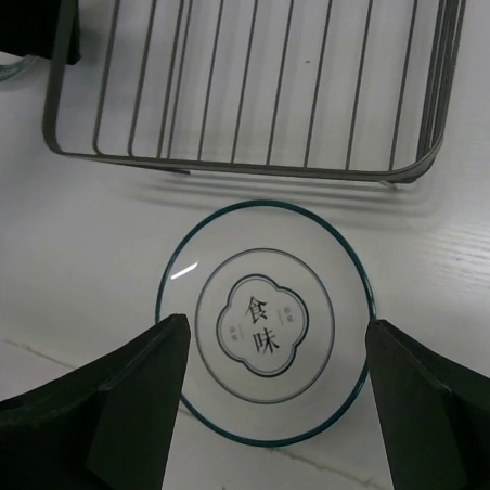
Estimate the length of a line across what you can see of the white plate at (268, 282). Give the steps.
Actual size ≈ 17.6 cm
Opposite edges: (232, 206), (307, 437)
Size in pixels = √((307 - 232)² + (437 - 206)²) = 243 px
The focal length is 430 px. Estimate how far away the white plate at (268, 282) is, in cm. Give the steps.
Depth = focal length · actual size / size in pixels = 430 · 17.6 / 243 = 31.1 cm
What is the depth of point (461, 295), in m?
0.273
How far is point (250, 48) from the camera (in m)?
0.345
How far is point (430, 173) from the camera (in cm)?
28.5
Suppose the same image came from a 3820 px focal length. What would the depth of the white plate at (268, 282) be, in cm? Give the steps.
Depth = focal length · actual size / size in pixels = 3820 · 17.6 / 243 = 276.7 cm
